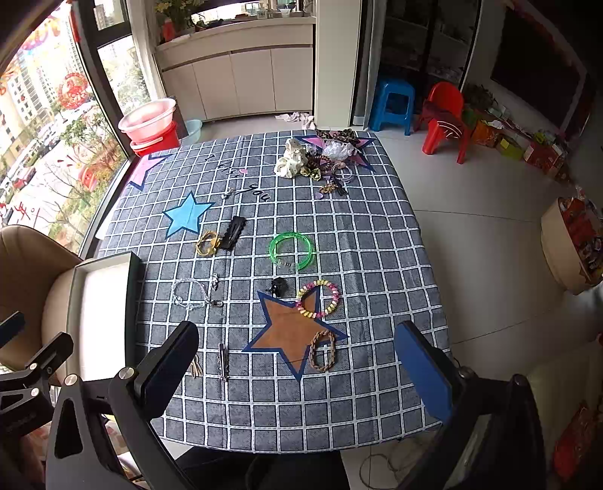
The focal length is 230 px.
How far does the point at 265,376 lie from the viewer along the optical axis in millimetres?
325

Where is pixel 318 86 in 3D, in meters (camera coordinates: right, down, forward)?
(0.157, -1.167, 1.264)

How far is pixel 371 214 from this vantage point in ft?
1.528

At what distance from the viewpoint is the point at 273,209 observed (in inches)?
18.70

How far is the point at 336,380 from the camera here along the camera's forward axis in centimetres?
31.8

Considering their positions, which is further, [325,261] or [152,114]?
[152,114]

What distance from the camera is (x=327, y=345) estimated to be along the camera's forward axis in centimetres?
34.6

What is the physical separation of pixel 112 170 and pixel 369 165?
1.567 metres

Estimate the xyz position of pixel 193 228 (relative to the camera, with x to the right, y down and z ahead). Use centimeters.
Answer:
(-21.7, -6.3, 46.0)

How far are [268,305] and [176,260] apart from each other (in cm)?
21.2

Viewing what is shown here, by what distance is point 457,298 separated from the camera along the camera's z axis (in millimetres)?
933

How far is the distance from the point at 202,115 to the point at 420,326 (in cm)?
200.5

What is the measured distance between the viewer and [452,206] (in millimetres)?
1189

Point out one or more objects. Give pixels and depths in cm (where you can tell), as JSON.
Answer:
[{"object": "green bangle", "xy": [292, 246]}, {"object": "clear bead necklace", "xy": [192, 294]}, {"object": "braided brown bracelet", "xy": [322, 351]}, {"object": "metal bar clip", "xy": [223, 362], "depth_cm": 32.9}, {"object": "pastel bead bracelet", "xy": [317, 299]}]

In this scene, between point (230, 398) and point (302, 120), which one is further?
point (302, 120)

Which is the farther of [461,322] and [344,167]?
[461,322]

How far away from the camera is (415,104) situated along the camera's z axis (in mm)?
1375

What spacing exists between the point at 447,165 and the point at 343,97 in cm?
92.2
